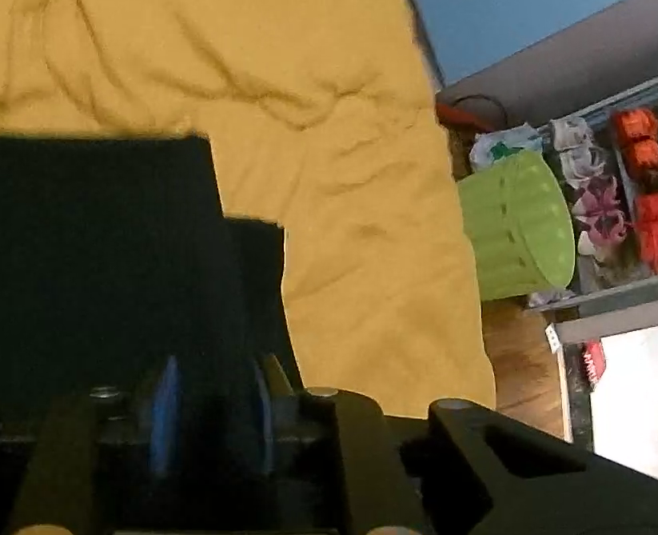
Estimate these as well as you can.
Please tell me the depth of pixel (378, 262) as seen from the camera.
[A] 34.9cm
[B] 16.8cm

A

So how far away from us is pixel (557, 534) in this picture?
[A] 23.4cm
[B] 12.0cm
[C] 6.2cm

C

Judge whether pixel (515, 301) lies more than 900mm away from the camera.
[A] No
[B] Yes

B

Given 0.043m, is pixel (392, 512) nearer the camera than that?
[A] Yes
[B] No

B

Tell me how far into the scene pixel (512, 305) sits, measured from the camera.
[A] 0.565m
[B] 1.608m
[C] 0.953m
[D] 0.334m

B

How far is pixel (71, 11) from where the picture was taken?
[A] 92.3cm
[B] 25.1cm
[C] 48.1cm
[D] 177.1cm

B

